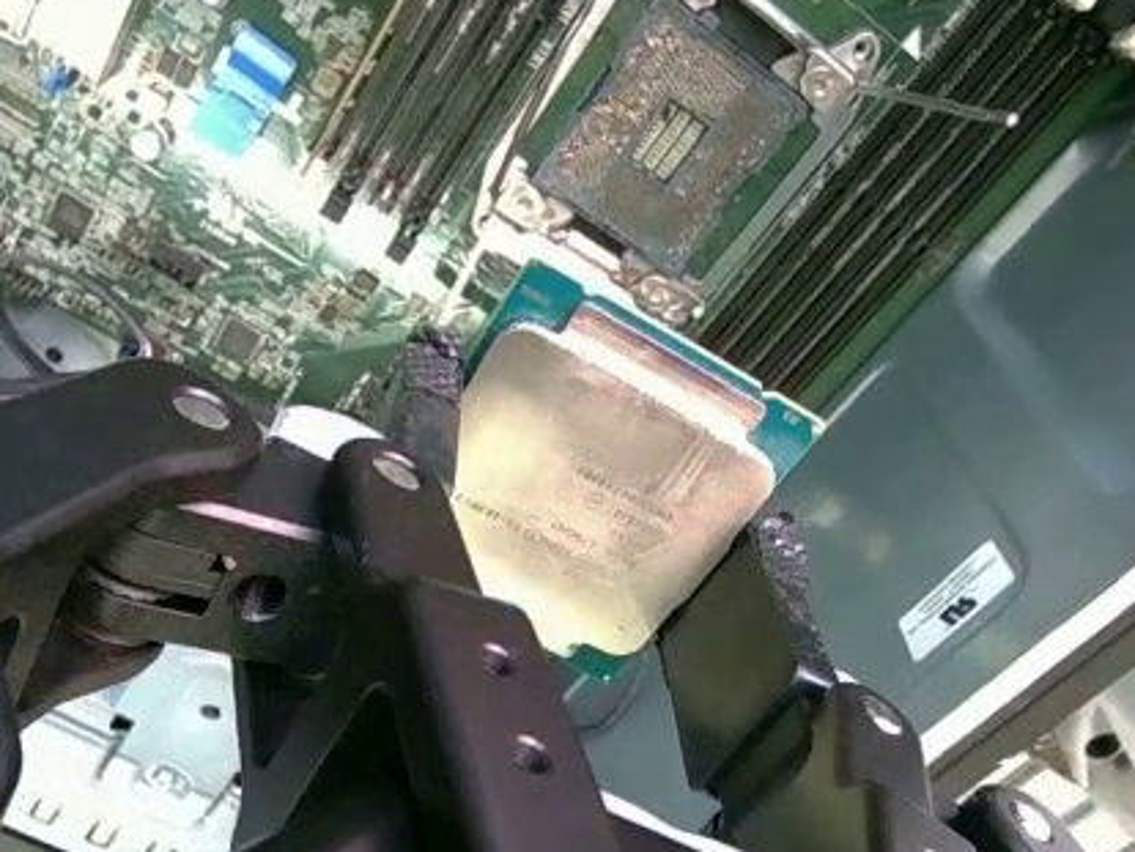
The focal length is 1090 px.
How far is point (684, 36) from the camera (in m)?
0.280
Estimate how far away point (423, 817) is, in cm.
7.6
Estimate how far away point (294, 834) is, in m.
0.073
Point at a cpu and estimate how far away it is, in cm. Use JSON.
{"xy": [599, 480], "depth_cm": 14.2}
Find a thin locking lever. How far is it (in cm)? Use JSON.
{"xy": [947, 105], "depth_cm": 28.7}
